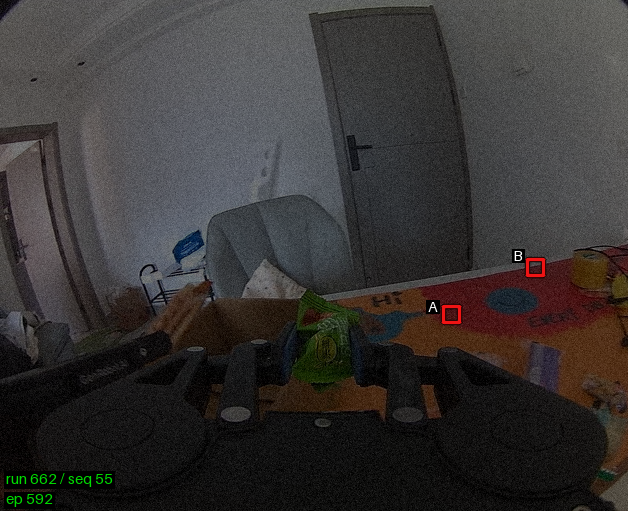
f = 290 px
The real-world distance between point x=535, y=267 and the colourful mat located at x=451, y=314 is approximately 0.8 feet.
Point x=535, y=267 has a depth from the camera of 1.6 feet.
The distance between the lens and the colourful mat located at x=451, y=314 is 1.3 feet.
